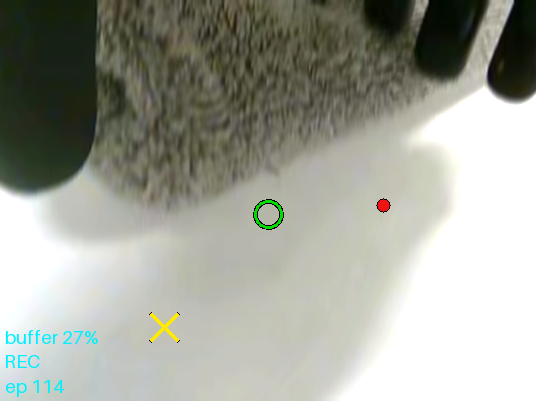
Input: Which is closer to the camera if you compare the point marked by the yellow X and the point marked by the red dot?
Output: The point marked by the yellow X
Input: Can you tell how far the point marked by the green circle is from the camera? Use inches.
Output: 6.1 in
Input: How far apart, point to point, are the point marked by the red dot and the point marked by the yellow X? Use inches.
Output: 2.8 in
